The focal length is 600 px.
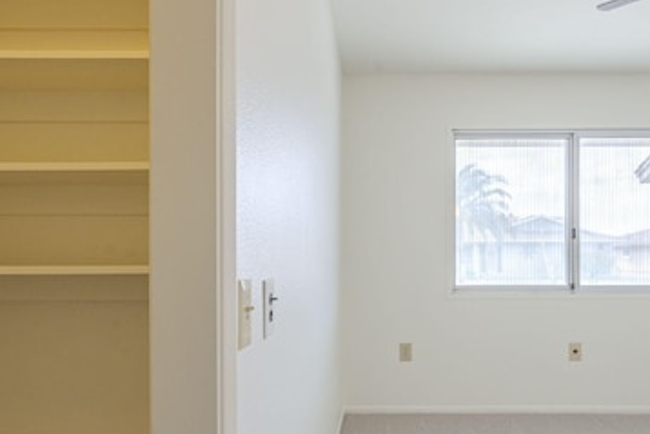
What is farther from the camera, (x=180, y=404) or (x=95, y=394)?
(x=95, y=394)

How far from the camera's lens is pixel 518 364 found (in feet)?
13.2

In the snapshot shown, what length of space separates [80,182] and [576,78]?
138 inches

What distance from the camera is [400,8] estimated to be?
3.16 meters

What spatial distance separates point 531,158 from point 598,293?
106cm

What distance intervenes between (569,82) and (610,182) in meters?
0.77

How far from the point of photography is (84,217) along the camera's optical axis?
1.88 metres

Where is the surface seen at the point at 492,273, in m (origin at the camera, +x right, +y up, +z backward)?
(1.20, -0.40, -4.17)

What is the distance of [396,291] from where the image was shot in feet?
13.6

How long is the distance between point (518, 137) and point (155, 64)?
3.67 metres

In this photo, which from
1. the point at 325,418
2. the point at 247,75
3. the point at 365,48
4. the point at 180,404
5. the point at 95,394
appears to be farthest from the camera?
the point at 365,48

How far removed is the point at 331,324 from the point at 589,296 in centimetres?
205

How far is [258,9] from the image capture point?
51.7 inches

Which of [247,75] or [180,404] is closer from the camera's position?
[180,404]

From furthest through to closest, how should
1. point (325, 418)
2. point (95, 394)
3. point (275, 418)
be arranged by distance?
1. point (325, 418)
2. point (95, 394)
3. point (275, 418)

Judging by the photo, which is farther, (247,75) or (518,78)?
(518,78)

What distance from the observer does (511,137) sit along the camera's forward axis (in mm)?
4237

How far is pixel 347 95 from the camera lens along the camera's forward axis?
428 centimetres

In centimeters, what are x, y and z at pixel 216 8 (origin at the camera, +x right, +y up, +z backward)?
(-16, 32, -97)

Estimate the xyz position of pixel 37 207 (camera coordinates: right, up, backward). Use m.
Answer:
(-0.86, 0.02, -1.89)

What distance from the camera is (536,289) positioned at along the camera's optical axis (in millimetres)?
4109

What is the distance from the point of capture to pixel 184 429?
0.92 meters

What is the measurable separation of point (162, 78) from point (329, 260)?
2.10m
